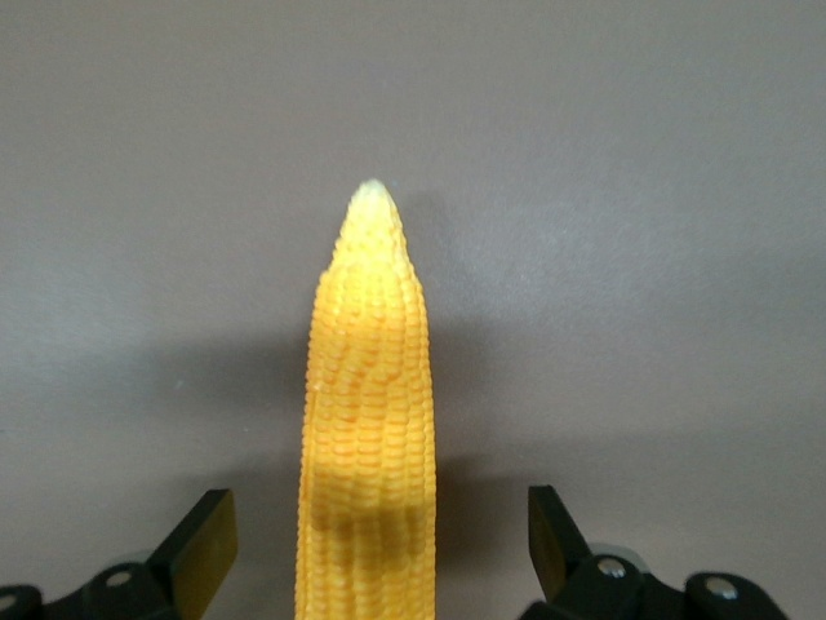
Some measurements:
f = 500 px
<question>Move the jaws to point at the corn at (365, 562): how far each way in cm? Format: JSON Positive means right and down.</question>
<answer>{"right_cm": -1, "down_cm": 2}</answer>
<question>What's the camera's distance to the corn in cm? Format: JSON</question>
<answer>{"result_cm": 16}</answer>
